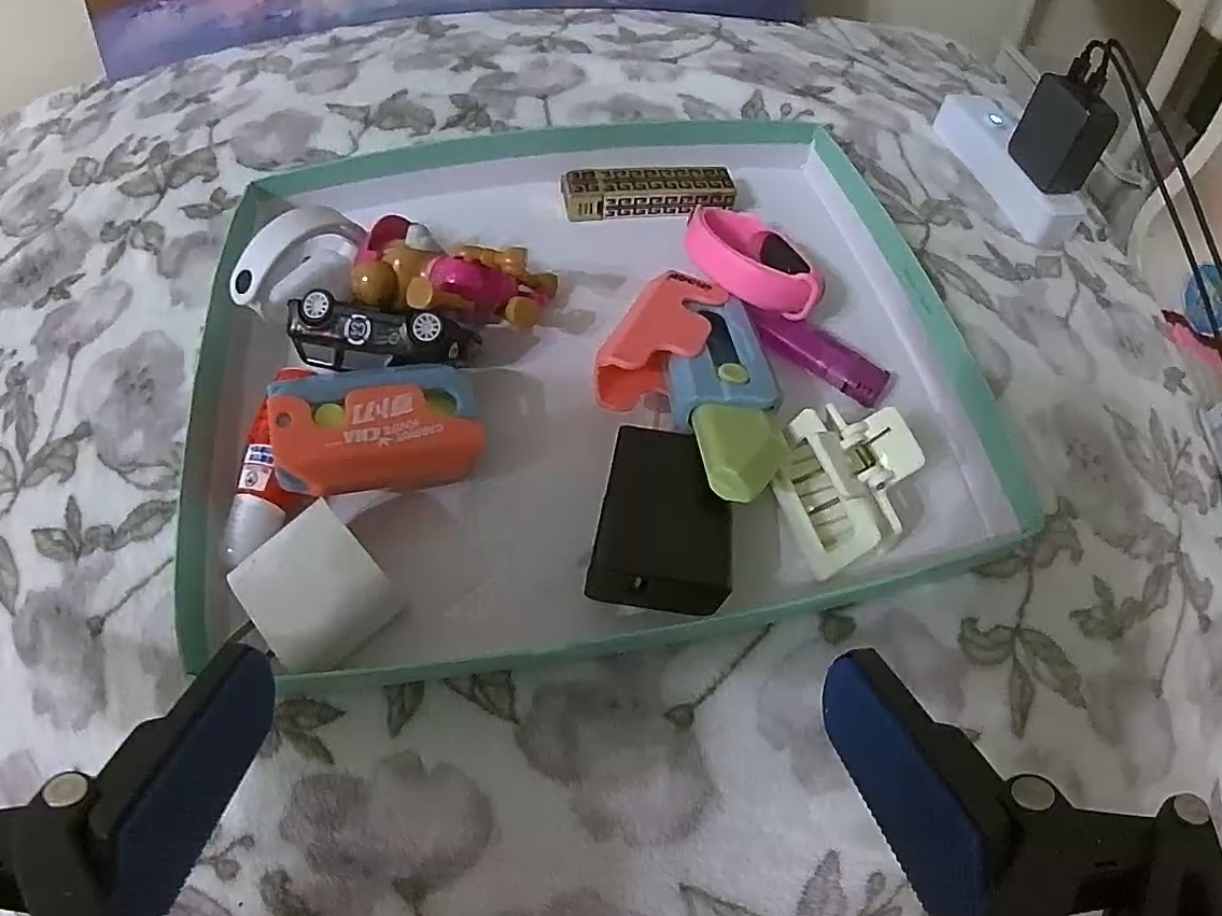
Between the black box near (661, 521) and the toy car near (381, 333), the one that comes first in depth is the black box.
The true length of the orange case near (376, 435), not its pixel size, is 72 millimeters.
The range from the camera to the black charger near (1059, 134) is 247 millimeters.
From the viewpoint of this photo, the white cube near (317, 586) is 185 millimeters away.
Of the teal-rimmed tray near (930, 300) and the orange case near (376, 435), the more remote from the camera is the teal-rimmed tray.
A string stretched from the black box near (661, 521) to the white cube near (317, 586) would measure 103 millimeters.
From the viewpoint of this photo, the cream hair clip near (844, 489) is 185 millimeters away.
